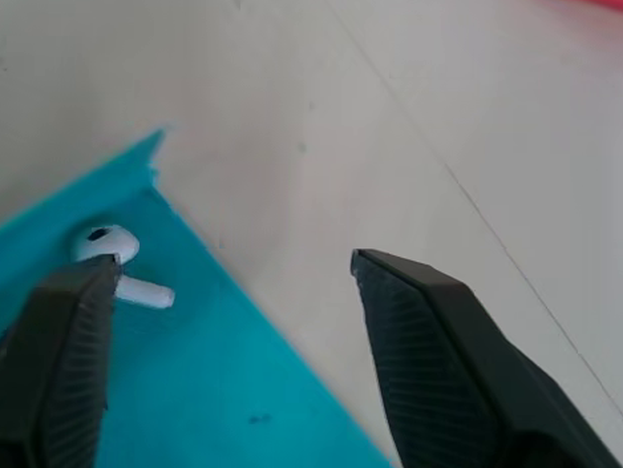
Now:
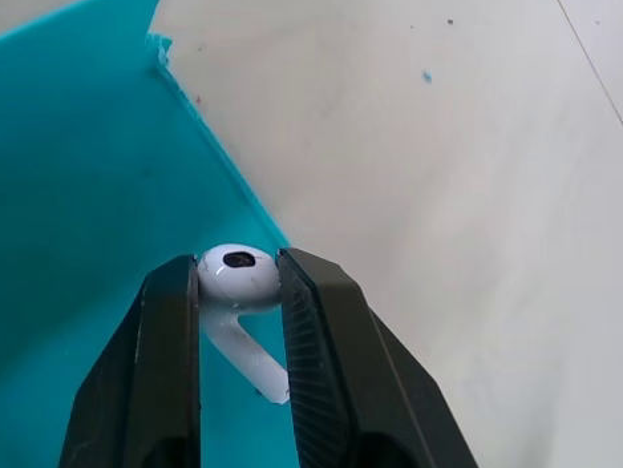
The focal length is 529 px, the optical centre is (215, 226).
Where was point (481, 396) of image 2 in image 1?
hidden
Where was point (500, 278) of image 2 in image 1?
hidden
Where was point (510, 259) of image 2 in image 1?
hidden
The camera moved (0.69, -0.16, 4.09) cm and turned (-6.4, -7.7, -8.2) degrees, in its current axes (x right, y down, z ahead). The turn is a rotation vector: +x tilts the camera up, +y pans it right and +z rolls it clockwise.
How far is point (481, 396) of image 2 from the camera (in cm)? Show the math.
Match in image 1: hidden, so can't triangulate
Depth by eye ~ 16.7 cm
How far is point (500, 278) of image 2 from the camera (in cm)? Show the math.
Match in image 1: hidden, so can't triangulate
Depth by eye ~ 17.7 cm
